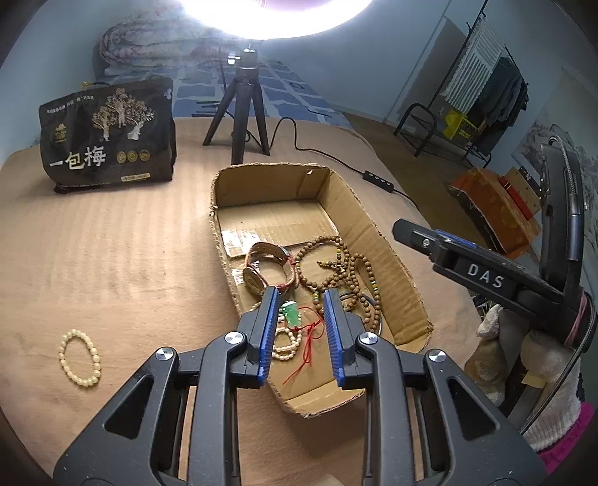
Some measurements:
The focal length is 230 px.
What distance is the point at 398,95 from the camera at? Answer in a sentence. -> I'd say 168.4 cm.
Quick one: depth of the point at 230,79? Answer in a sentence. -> Its depth is about 68.8 cm.
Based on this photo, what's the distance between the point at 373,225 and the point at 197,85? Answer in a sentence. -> I'd say 72.6 cm.
